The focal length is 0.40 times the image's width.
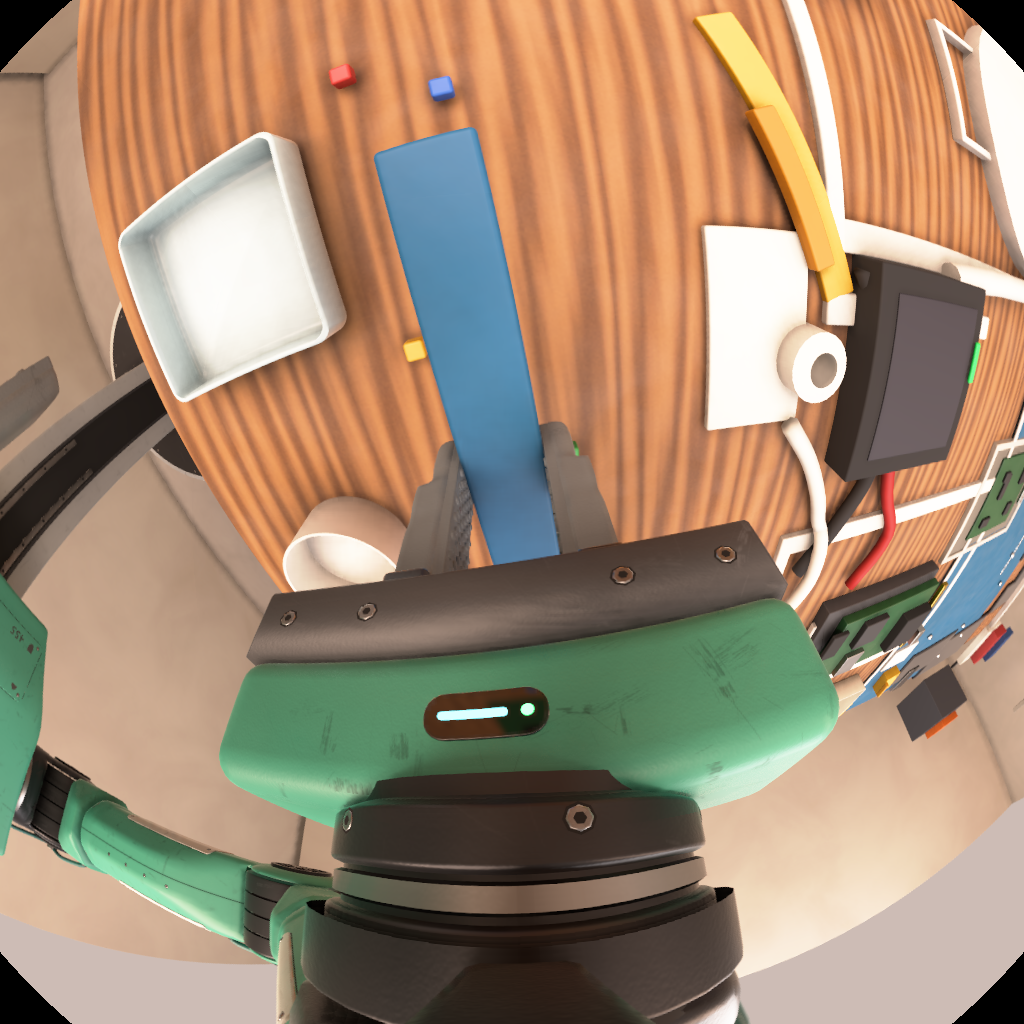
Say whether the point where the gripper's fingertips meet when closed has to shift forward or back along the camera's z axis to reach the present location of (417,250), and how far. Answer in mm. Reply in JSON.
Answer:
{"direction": "back", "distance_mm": 66}

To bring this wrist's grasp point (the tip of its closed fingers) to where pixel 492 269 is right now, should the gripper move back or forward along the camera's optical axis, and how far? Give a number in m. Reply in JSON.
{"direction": "back", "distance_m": 0.061}

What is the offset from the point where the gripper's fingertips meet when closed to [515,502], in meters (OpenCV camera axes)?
(0.004, 0.021, -0.009)

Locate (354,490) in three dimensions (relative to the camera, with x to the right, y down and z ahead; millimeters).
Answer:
(-119, -16, 292)

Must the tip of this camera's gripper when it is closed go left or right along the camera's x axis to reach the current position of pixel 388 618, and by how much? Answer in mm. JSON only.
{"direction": "left", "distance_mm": 21}

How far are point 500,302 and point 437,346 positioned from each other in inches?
0.92

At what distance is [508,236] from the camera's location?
18.9 centimetres

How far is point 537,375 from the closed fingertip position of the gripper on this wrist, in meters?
0.102

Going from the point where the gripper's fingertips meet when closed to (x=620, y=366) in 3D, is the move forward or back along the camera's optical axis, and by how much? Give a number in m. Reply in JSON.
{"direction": "forward", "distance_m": 0.077}

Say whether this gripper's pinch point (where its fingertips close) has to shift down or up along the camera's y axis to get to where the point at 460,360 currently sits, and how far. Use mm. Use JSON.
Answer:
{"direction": "up", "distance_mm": 23}

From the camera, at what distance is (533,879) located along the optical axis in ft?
0.104

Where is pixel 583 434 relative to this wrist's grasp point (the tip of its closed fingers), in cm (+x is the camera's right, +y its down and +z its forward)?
(5.1, -2.8, 10.7)

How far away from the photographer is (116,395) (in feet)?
1.703

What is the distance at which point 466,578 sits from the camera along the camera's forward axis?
0.260 feet

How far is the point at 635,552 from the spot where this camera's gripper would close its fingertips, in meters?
0.097

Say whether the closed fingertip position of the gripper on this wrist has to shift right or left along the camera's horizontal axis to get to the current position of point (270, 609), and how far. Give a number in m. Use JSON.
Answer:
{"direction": "left", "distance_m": 0.054}

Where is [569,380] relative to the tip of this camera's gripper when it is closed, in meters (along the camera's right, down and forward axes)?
(0.039, -0.059, 0.082)

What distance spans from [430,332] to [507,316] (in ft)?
0.078

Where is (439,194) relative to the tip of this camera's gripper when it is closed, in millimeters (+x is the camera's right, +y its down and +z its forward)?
(-18, -63, -76)

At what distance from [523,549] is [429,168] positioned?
5.62 inches
